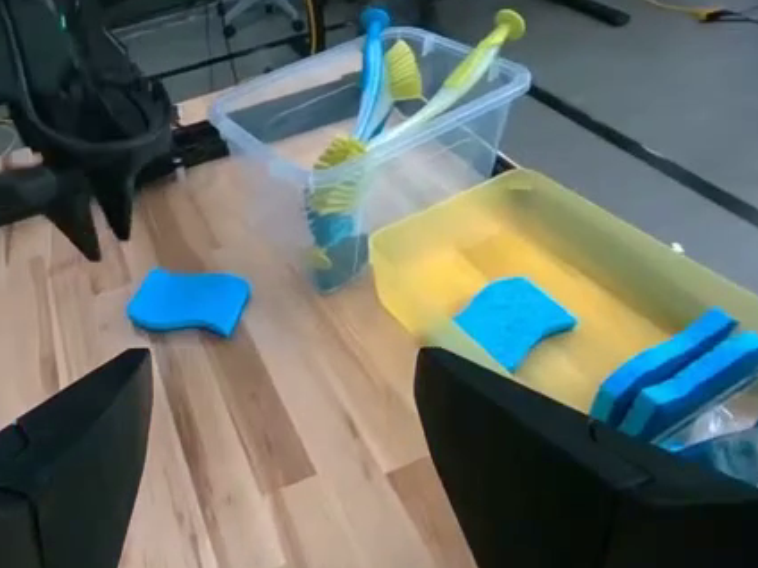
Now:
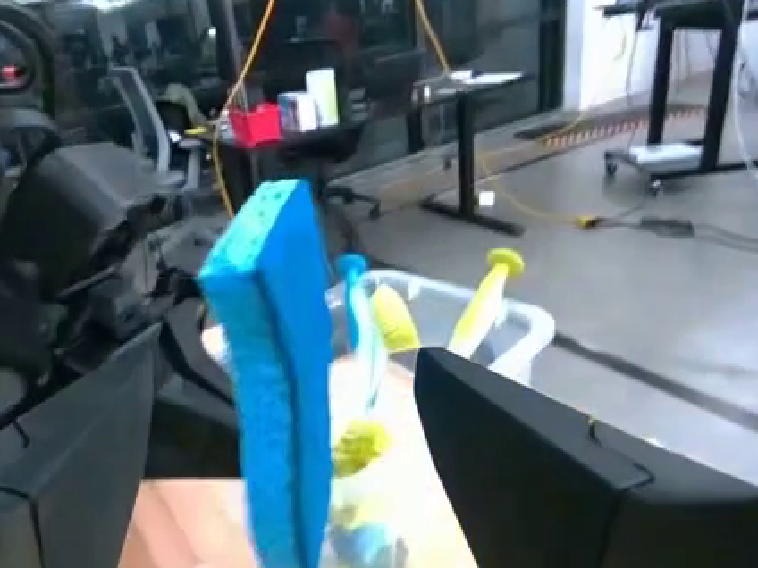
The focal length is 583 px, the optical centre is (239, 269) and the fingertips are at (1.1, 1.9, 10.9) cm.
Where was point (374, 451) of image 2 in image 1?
[346, 157]
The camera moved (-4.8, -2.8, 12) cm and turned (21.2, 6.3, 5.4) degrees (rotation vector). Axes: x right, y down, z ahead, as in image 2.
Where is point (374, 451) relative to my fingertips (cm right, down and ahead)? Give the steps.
Match in image 1: (346, 157)
Lens distortion: small
With the camera's turn undone = (346, 157) rotated by (-21.2, -6.3, -5.4) degrees = (279, 369)
Disparity in x = 279 − 374 = -95 px
Pixels from centre = 279 − 239 = 40 px
Depth = (focal length × move right − pixels from centre × move ahead) ÷ disparity = (583 × (-4.8) − 40 × 12) ÷ (-95) = (-2798.4 − 480) ÷ (-95) = -3278.4 ÷ (-95) = 34.5 cm
Right of the camera = (x − centre x) × depth ÷ focal length = (374 − 239) × 34.5 ÷ 583 = 8.0 cm
Down from the camera = (y − centre y) × depth ÷ focal length = (451 − 269) × 34.5 ÷ 583 = 10.8 cm
From the fingertips = (right, down, depth) − fingertips = (8.0, 10.8, 34.5) − (1.1, 1.9, 10.9) = (6.9, 8.9, 23.6) cm
Between the fingers? no
